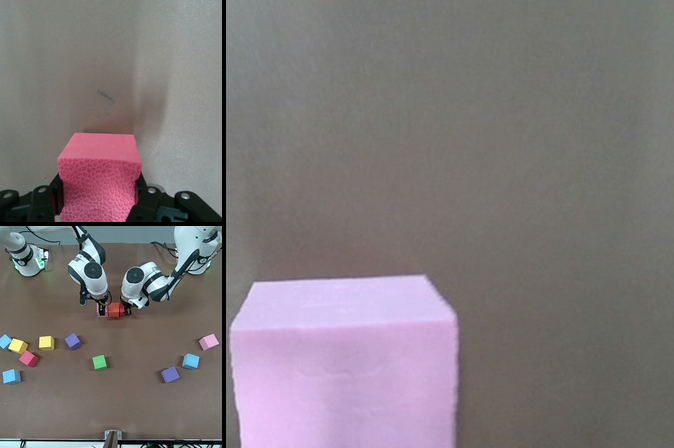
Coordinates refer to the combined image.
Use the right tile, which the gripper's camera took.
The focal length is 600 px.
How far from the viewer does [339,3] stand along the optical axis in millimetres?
203

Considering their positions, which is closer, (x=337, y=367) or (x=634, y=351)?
(x=337, y=367)

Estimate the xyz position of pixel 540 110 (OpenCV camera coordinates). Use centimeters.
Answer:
(3.2, -4.1, 22.2)

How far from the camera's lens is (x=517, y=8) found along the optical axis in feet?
0.71

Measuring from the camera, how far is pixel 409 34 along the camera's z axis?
8.23 inches

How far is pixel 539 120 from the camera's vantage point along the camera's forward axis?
22.2 cm

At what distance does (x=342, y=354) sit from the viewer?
6.12 inches

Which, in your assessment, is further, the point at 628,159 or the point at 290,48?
the point at 628,159

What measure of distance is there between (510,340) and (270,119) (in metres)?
0.12

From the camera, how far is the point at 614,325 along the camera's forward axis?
238 millimetres

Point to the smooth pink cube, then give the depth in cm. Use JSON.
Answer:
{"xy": [345, 400], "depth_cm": 15.7}

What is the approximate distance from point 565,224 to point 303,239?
0.320 ft

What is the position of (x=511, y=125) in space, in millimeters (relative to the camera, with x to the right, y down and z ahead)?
(22, -35, 220)

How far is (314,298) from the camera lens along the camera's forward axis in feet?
0.61

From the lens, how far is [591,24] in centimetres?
22.1

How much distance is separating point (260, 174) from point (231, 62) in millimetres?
39

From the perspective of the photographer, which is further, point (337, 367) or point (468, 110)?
point (468, 110)

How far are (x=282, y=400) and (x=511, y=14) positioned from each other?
0.15 metres
